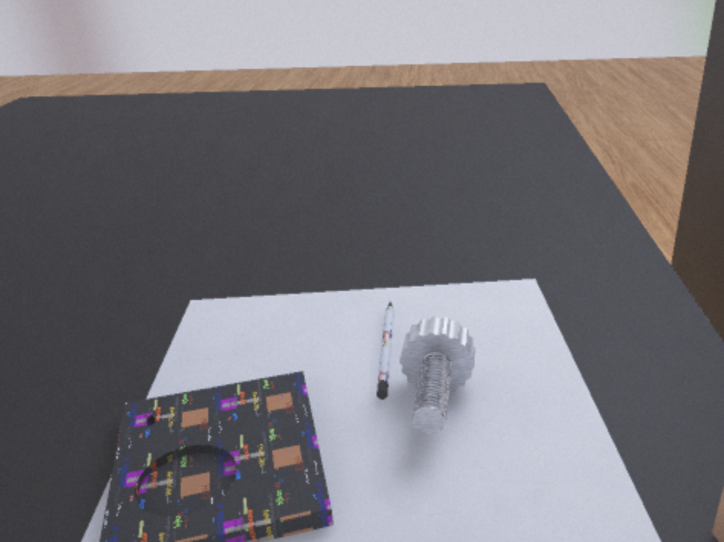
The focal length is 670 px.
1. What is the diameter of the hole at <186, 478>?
5.4 cm
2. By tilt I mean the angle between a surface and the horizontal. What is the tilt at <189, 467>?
0°
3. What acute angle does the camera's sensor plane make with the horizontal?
63°
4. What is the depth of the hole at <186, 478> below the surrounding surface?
0.6 cm
